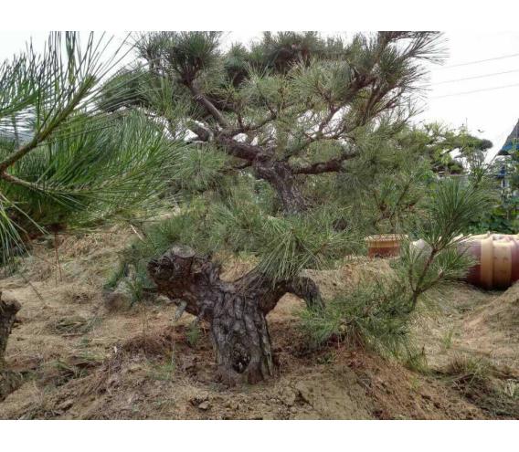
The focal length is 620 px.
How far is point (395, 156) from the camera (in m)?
3.699
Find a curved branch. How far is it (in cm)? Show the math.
Position in the image: (325, 165)
Edges: (294, 173), (357, 154)
Size in the image = sqrt((357 - 294)^2 + (173 - 154)^2) = 66 px
Physical size: about 42.0 cm
Depth = focal length * physical size / size in the image = 620 * 42.0 / 66 = 394.5 cm
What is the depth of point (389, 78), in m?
3.493
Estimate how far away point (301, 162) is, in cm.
413.4
